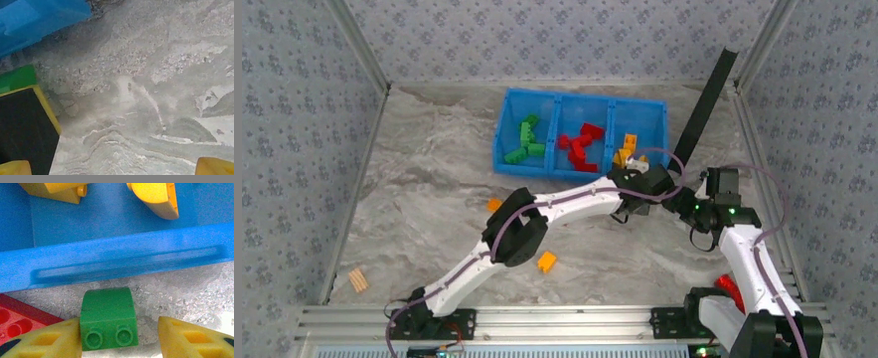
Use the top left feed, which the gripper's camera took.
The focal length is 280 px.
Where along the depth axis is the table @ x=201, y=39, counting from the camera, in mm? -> 161 millimetres
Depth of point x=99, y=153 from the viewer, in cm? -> 20 centimetres
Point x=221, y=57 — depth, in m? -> 0.16 metres
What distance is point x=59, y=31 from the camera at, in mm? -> 203 millimetres
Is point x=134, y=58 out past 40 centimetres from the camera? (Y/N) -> N
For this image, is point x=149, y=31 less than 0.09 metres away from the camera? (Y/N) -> N
